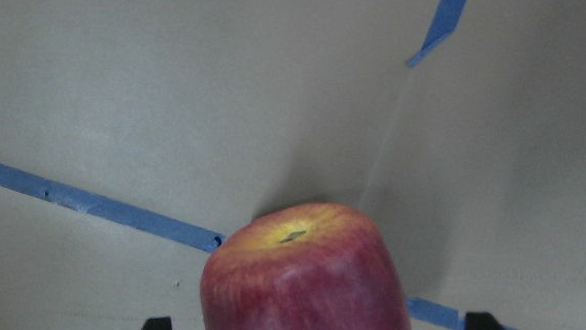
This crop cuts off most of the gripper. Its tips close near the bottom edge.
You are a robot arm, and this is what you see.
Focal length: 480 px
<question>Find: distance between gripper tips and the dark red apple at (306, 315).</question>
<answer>approximately 16 millimetres</answer>
